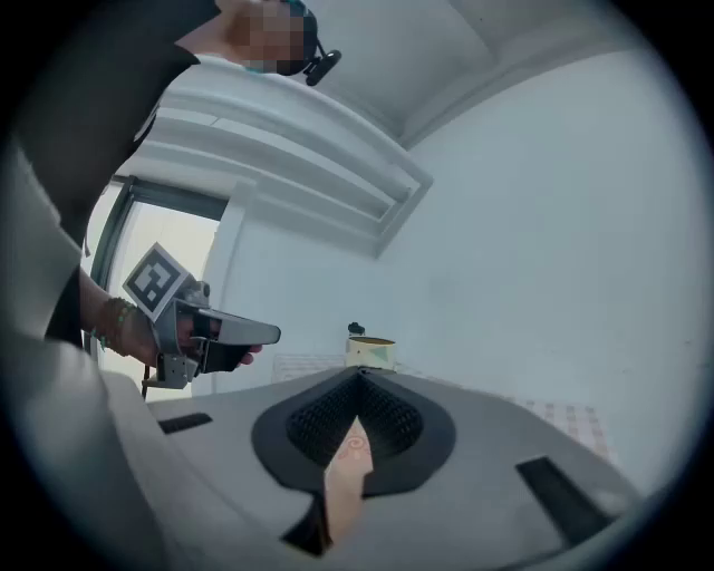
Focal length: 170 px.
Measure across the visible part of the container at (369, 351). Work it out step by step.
True size ≈ 15.2 cm
Edge pixels: (347, 350), (394, 354)
Size in the image = √((394 - 347)² + (354 - 350)²) = 47 px
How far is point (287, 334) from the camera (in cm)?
89.4
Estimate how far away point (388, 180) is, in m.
1.018
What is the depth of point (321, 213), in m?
1.098
